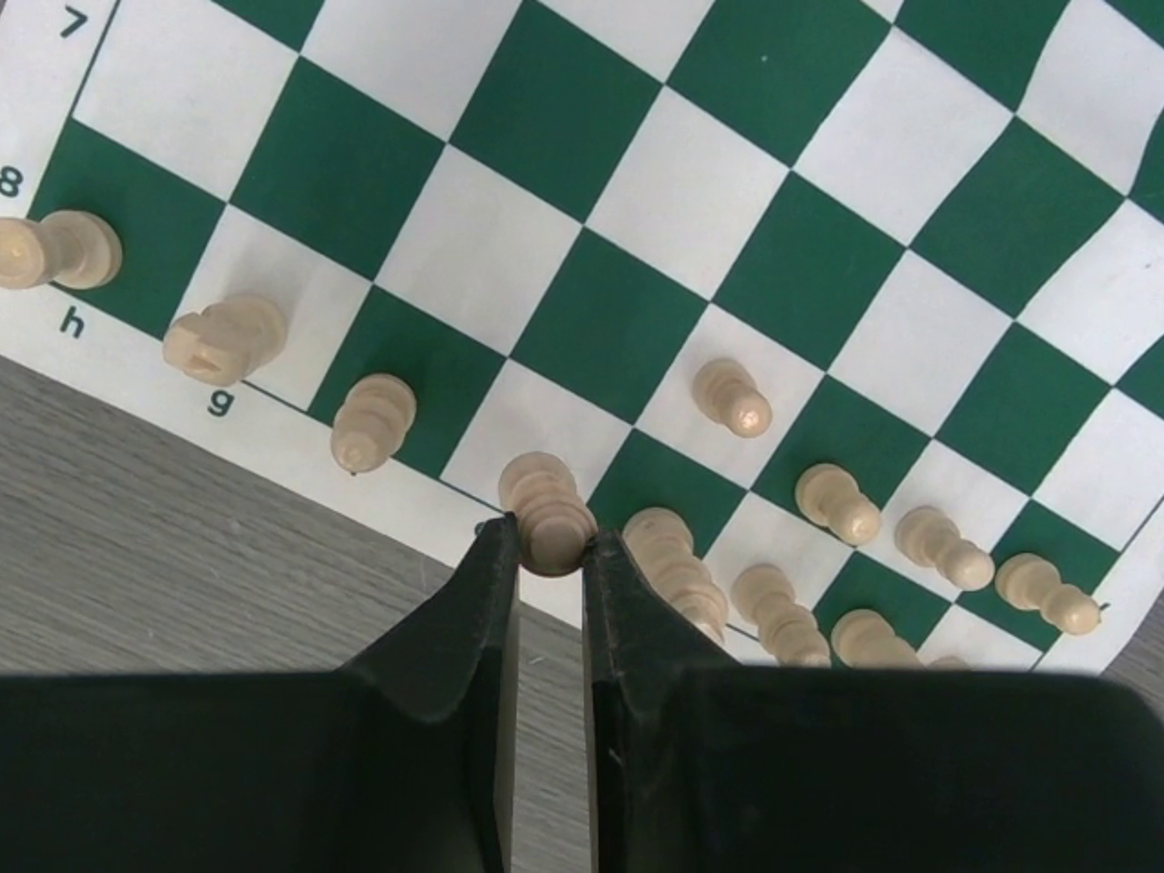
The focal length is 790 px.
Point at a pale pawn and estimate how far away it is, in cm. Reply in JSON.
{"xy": [930, 544], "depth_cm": 20.8}
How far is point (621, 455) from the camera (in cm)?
20.6
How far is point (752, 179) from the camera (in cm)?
19.0
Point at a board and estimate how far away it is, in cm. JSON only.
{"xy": [979, 210], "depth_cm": 19.6}
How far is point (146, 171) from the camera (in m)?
0.177
